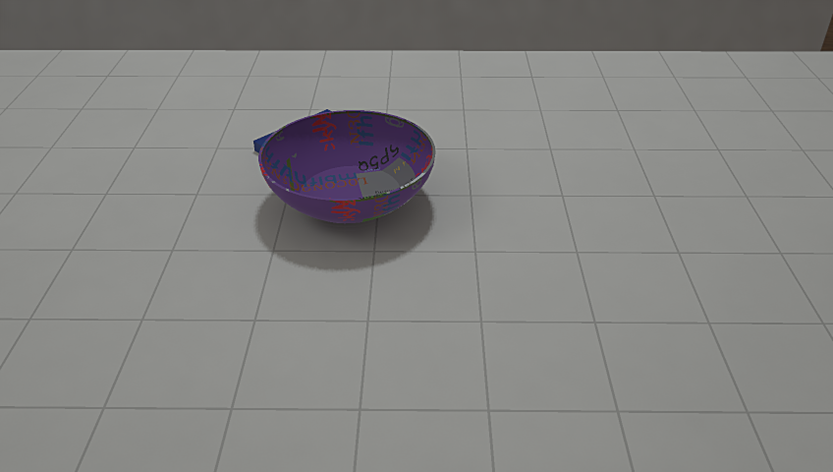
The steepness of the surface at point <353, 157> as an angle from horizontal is 41 degrees.
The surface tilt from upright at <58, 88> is 90 degrees.
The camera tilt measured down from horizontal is 37 degrees.
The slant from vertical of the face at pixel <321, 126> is 20 degrees.
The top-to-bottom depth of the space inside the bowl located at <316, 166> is 30 mm.
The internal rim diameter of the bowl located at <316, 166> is 104 mm.
